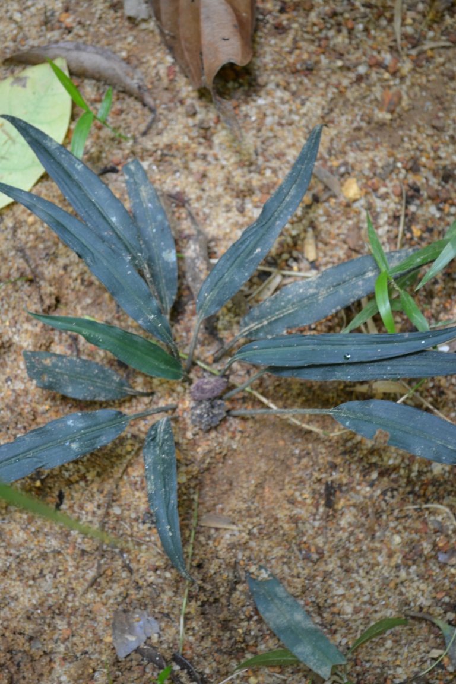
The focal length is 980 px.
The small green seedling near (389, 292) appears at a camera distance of 386 mm.
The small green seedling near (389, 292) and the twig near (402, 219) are 39 mm apart.
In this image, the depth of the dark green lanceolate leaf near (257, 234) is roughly 376 mm.
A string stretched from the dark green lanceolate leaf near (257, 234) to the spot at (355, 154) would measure 67 mm.
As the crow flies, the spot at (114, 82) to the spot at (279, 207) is 99 mm.
